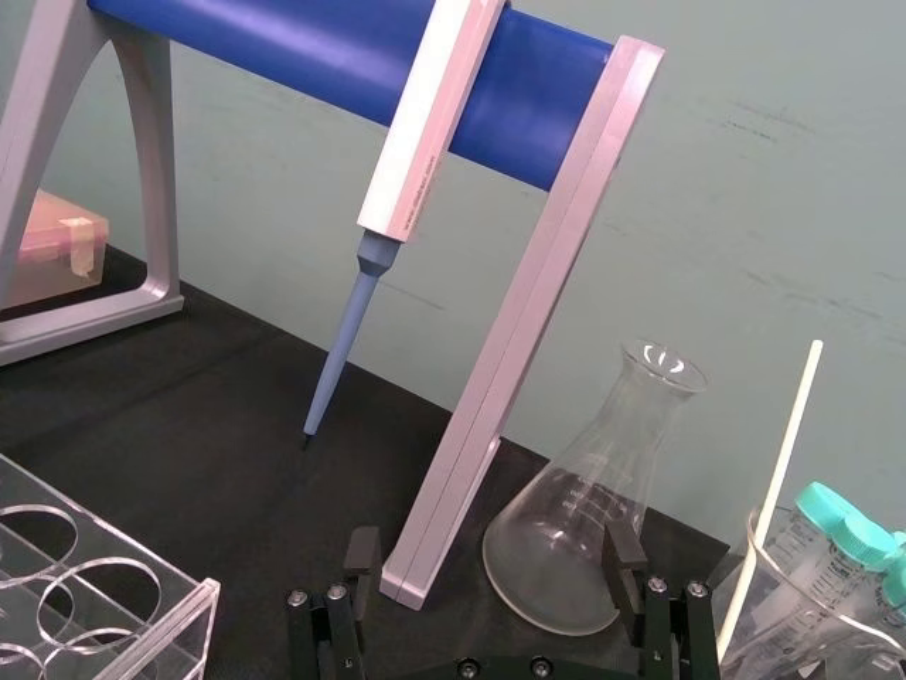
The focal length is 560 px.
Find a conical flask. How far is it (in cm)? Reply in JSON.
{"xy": [545, 539], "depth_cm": 27.7}
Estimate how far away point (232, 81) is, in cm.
71.4
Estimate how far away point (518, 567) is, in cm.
28.7
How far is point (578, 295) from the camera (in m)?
0.644
